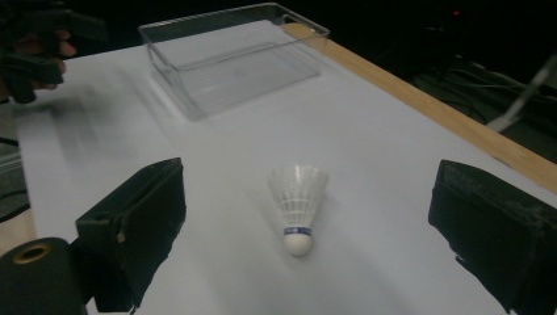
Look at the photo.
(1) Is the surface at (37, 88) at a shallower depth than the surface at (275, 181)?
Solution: No
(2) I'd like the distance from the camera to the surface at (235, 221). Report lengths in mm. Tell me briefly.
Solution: The depth is 290 mm.
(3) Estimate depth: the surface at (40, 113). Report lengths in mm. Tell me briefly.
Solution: 386 mm, roughly.
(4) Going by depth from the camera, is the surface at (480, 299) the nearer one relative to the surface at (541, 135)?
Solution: Yes
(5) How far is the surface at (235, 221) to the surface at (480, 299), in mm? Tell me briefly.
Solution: Just about 233 mm.
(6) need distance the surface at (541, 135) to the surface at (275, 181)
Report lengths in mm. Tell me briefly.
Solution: I get 1856 mm.
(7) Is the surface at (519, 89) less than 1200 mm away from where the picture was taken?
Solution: No
